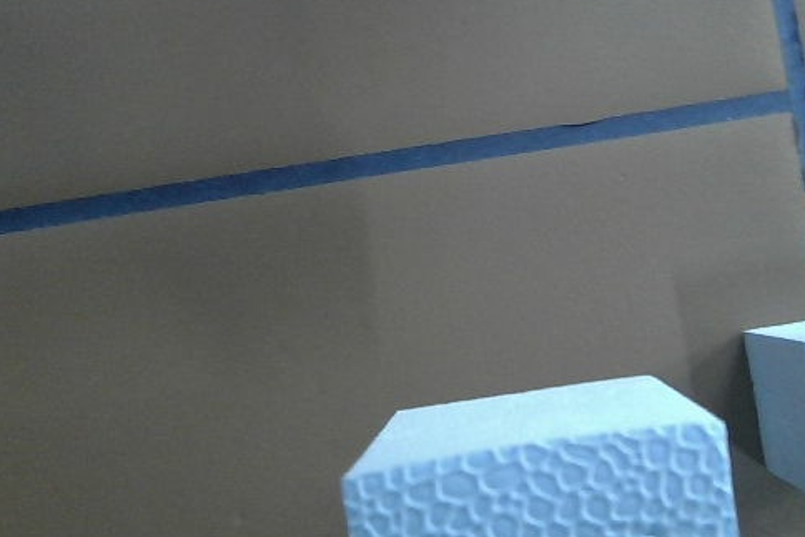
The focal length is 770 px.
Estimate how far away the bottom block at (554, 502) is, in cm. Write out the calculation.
Physical span ~ 7.9 cm
Edges: (345, 502), (732, 502)
Span in pixels = 732 - 345 = 387 px
Distance = focal length * physical span / span in pixels = 770 * 7.9 / 387 = 15.7 cm
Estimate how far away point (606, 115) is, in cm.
33.3
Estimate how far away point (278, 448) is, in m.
0.317
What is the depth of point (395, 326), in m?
0.322
